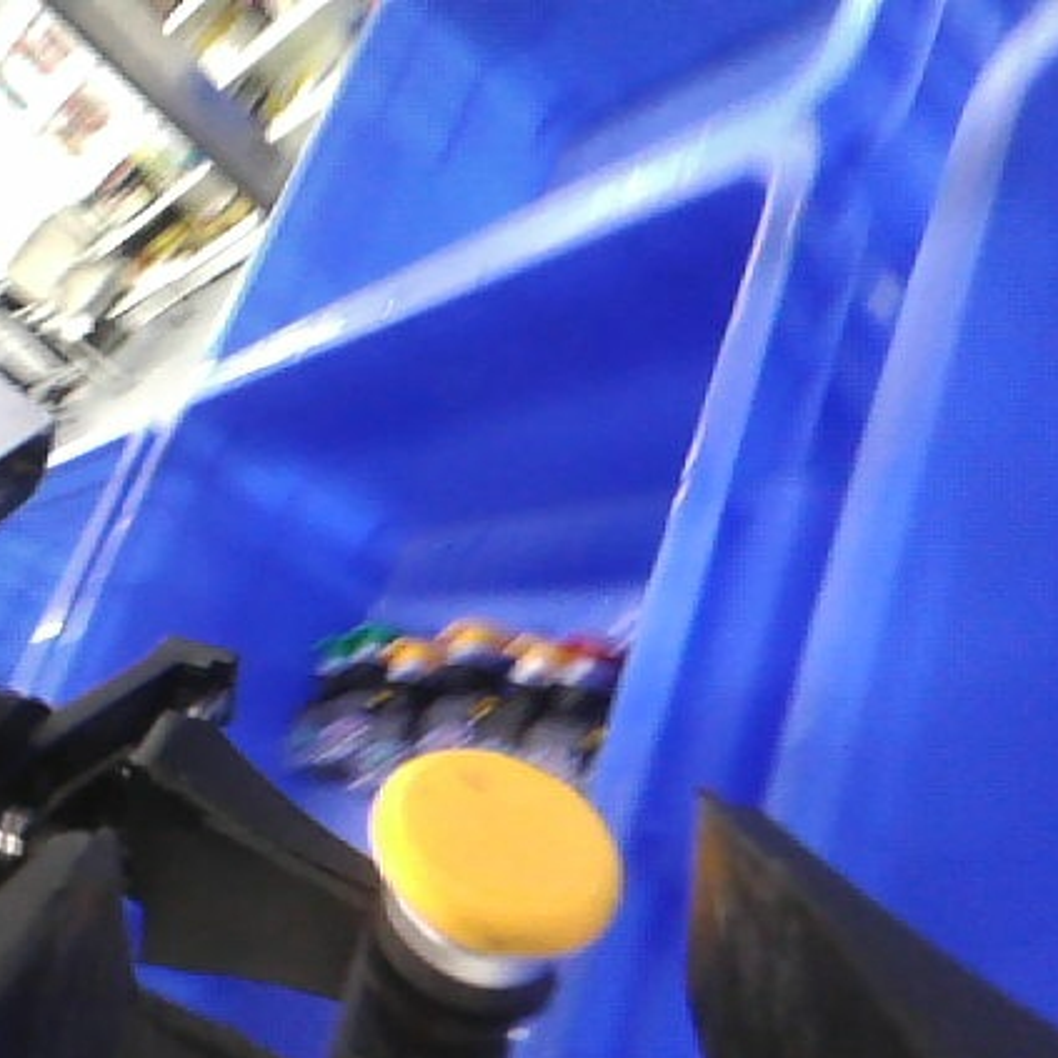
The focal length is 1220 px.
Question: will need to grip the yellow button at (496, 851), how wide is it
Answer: approx. 3.5 centimetres

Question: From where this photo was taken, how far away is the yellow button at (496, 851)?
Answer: approx. 16.6 centimetres

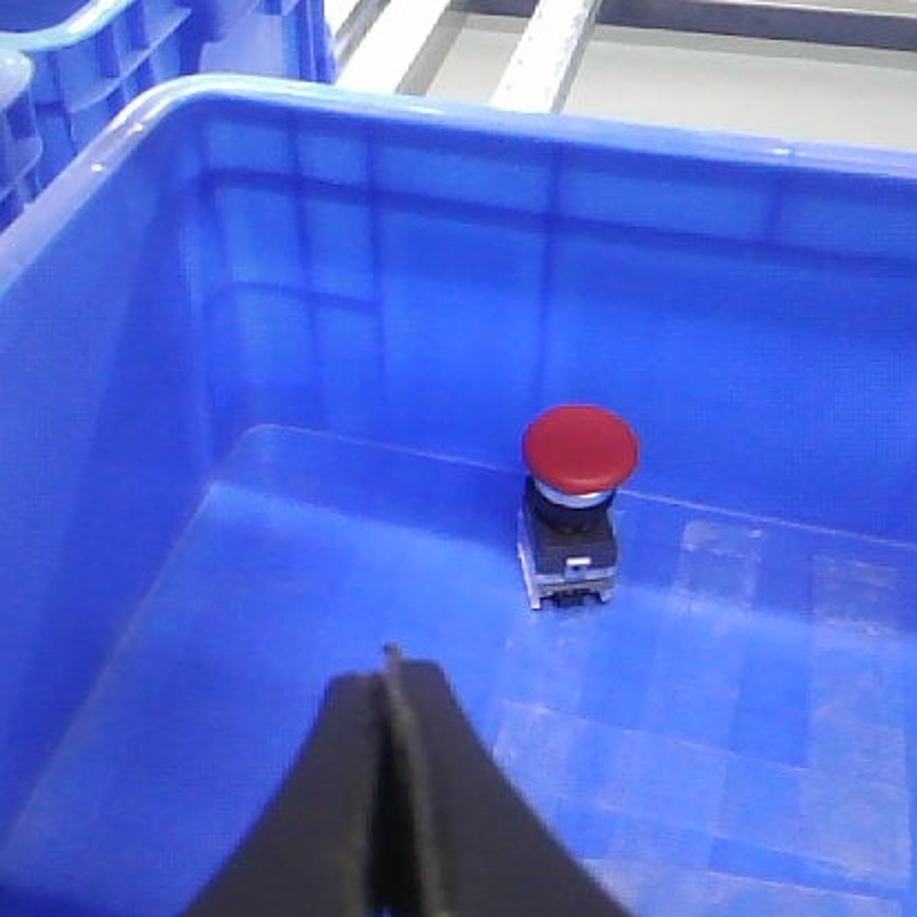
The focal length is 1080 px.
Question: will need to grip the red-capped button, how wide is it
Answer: approx. 3.7 centimetres

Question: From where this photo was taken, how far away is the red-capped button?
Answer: approx. 35.1 centimetres

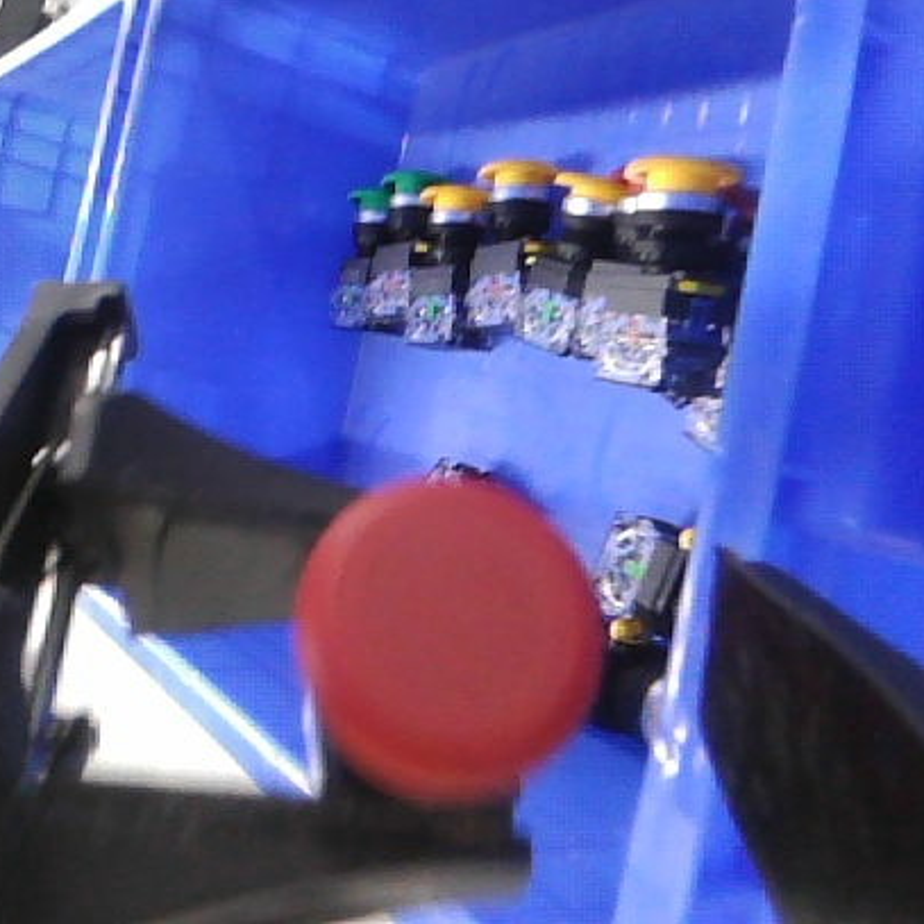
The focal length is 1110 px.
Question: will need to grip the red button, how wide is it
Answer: approx. 3.2 centimetres

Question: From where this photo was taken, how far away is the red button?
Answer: approx. 12.2 centimetres

